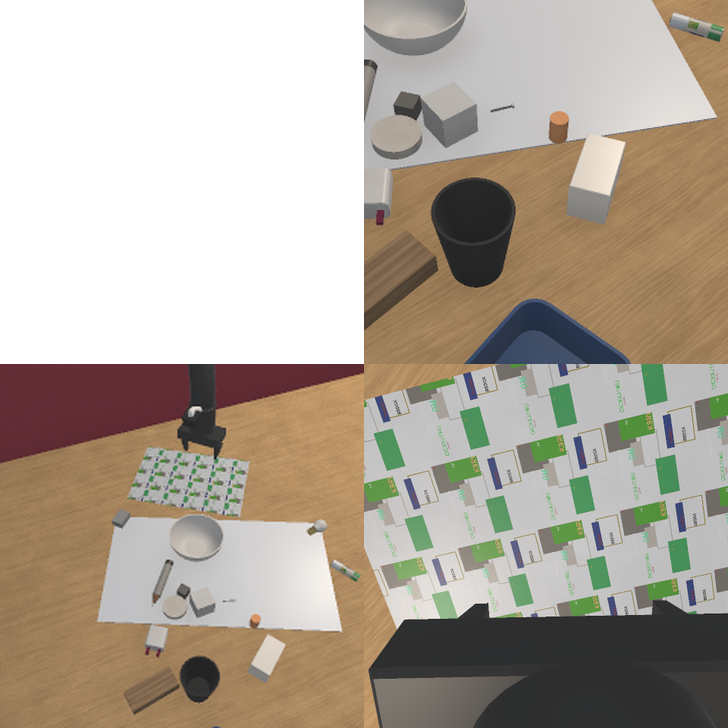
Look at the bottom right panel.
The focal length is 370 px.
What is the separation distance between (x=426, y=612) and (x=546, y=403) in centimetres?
15.9

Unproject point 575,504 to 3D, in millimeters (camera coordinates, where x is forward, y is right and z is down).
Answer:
(236, 18, -26)

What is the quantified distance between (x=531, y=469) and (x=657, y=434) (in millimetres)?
79

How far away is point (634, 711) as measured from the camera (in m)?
0.069

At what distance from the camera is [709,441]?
0.223 meters

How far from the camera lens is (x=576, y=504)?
23.6cm

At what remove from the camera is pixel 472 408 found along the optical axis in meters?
0.220

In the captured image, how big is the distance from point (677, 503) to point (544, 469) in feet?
0.282

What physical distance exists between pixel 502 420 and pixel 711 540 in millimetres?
152

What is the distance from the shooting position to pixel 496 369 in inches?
8.40

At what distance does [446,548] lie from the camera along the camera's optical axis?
0.245 metres

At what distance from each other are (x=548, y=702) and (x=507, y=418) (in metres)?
0.183

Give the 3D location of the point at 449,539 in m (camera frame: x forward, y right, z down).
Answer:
(0.244, -0.063, -0.004)

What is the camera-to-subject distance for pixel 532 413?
0.220 meters

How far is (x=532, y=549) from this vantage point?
0.803 ft

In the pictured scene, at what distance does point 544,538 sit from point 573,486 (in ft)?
0.126

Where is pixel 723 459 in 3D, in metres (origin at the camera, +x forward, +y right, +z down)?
(0.226, 0.108, -0.052)

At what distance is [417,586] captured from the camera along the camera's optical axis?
25.4cm
